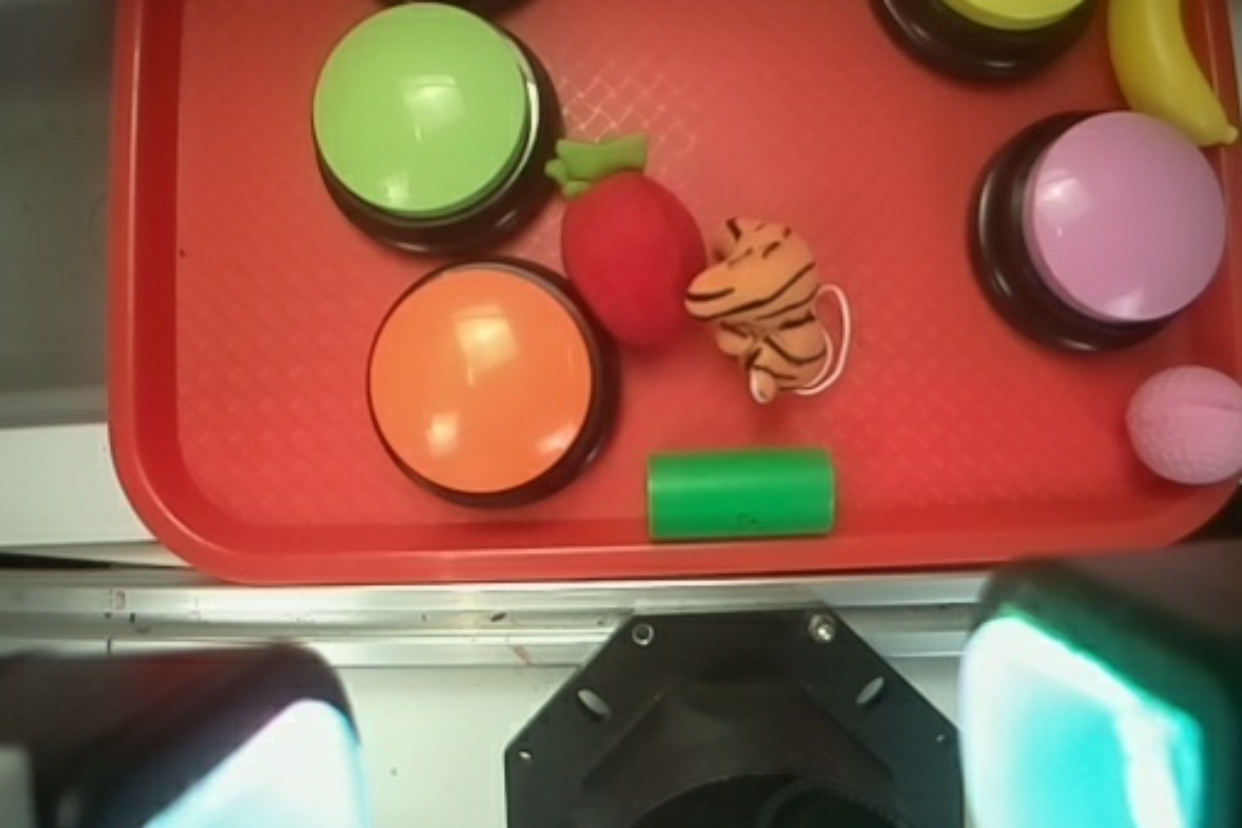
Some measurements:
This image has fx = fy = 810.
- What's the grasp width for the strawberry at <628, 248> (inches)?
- About 1.8 inches
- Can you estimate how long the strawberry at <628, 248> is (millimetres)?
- About 72 millimetres
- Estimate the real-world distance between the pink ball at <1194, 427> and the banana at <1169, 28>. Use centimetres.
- About 14.5 centimetres
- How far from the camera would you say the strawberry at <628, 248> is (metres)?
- About 0.264 metres
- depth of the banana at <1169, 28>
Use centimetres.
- About 28.0 centimetres
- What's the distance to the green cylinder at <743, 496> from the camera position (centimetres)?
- About 27.8 centimetres
